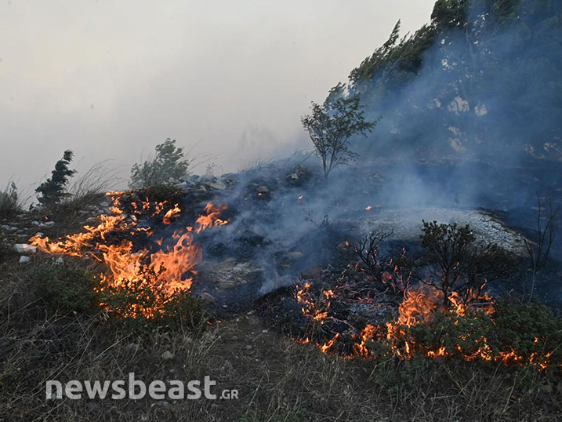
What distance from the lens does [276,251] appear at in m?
6.23

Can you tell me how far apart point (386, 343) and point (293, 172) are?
300 inches

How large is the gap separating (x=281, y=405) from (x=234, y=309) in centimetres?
188

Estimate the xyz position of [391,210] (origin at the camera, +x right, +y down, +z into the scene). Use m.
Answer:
(2.54, -0.01, 7.82)

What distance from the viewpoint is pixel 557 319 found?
3.27m

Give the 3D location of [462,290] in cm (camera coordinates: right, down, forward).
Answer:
(219, 96, 410)

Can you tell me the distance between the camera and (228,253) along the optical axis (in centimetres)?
612

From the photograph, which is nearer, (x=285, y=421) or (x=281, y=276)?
(x=285, y=421)

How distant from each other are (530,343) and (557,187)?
7.70m

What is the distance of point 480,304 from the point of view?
379 centimetres

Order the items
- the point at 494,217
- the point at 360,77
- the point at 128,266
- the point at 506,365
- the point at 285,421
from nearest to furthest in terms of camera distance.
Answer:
1. the point at 285,421
2. the point at 506,365
3. the point at 128,266
4. the point at 494,217
5. the point at 360,77

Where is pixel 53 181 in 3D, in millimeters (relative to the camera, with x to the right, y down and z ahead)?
(-6116, -789, 9177)

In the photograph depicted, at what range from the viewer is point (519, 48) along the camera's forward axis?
9362mm

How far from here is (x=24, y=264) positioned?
4.73 meters

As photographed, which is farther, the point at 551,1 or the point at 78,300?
the point at 551,1

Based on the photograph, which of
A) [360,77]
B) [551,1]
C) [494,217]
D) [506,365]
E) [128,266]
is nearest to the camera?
[506,365]

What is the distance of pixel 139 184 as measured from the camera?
1168cm

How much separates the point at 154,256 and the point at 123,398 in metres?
2.91

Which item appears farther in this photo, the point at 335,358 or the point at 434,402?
the point at 335,358

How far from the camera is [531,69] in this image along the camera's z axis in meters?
9.19

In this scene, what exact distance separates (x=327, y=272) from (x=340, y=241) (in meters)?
1.17

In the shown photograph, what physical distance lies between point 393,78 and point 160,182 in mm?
8366

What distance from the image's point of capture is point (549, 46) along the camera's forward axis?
8.88 m
